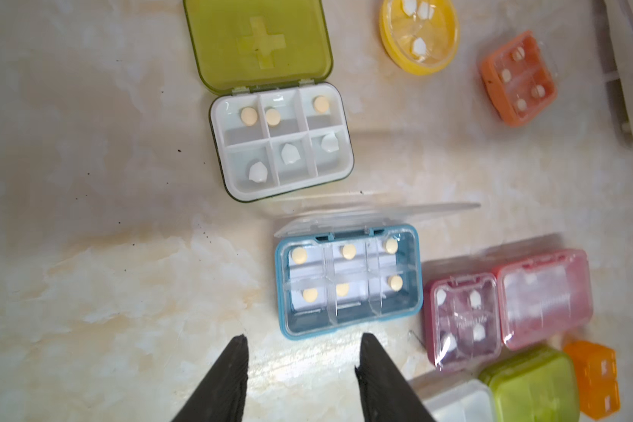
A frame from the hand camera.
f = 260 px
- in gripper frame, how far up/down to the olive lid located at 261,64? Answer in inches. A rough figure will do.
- The up/down move of the end effector in its own frame that lines it up with the olive lid located at 261,64 is 4 in up.
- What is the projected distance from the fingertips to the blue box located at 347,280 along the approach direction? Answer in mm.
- 90 mm in the pointing direction.
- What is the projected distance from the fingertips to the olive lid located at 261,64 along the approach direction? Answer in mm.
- 148 mm in the pointing direction.
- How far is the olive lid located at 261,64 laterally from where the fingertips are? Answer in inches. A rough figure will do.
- 1 in to the left, approximately.
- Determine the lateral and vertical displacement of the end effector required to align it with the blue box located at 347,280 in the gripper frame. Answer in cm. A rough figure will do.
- To center the blue box located at 347,280 on the tool axis, the gripper moves 4 cm to the right and 5 cm down.
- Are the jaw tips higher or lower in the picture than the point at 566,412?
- The jaw tips are higher in the picture.
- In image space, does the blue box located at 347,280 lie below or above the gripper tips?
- In the picture, the blue box located at 347,280 is above the gripper tips.
